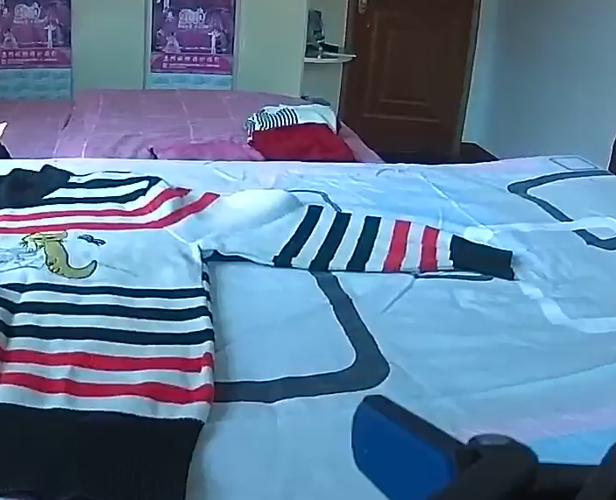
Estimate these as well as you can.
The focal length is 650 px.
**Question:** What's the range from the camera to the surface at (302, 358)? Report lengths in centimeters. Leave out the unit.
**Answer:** 52.3

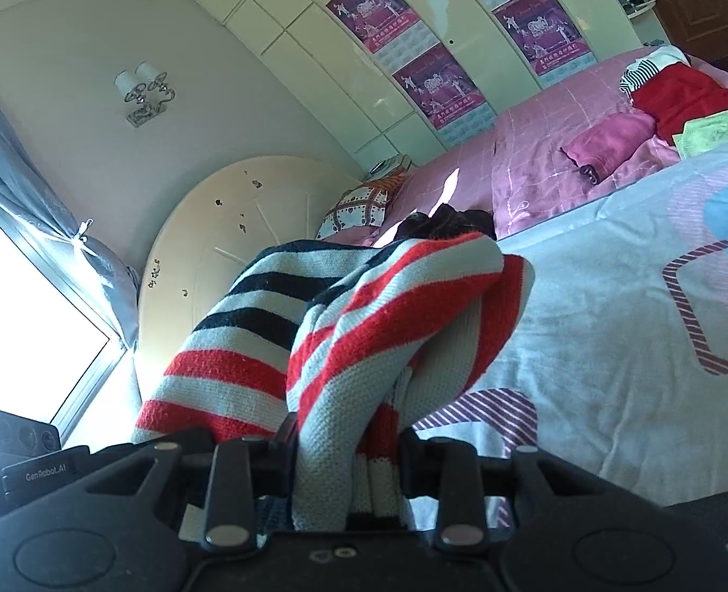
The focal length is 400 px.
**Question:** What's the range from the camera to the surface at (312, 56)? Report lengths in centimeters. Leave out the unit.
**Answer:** 220.9

